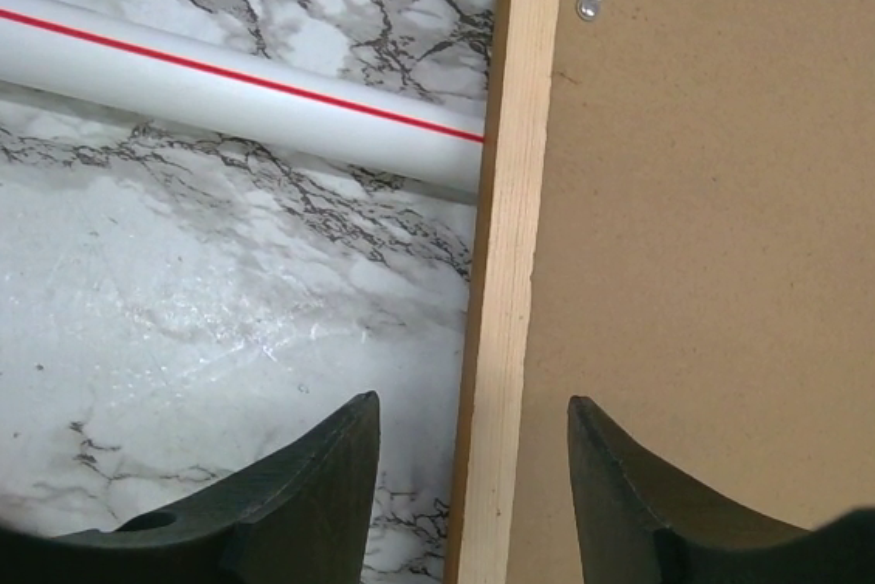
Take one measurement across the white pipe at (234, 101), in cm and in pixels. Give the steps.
Real size ≈ 2.3 cm
Edge pixels: (227, 131), (246, 55)
Size in pixels = √((246 − 227)² + (131 − 55)²) = 78 px
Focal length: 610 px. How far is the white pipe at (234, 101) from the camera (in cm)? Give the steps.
Distance = focal length × real size / size in pixels = 610 × 2.3 / 78 = 18.0 cm
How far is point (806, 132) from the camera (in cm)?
21.9
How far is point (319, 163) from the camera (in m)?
0.207
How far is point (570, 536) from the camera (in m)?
0.193
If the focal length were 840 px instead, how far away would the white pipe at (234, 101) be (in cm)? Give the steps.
Distance = focal length × real size / size in pixels = 840 × 2.3 / 78 = 24.8 cm
